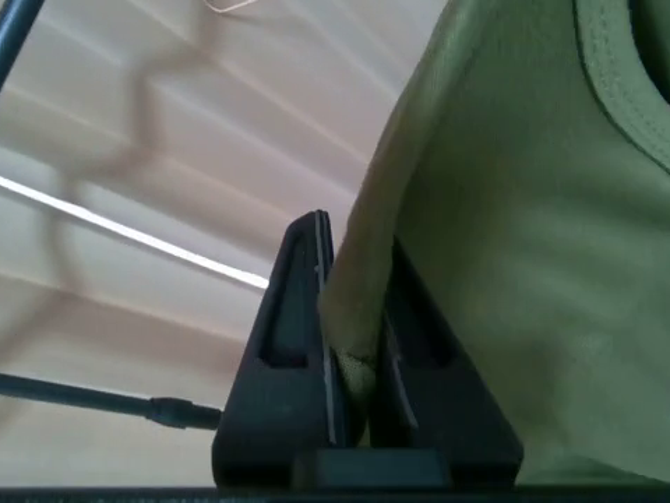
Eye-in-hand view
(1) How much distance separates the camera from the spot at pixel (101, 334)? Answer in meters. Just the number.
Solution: 0.61
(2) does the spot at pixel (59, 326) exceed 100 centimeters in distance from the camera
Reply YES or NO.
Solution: NO.
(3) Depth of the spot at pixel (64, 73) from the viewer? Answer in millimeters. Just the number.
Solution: 488
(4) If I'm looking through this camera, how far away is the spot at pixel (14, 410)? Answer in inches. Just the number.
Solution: 23
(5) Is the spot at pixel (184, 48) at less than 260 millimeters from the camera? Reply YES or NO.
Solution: NO.
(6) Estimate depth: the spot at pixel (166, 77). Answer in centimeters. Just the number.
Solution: 55
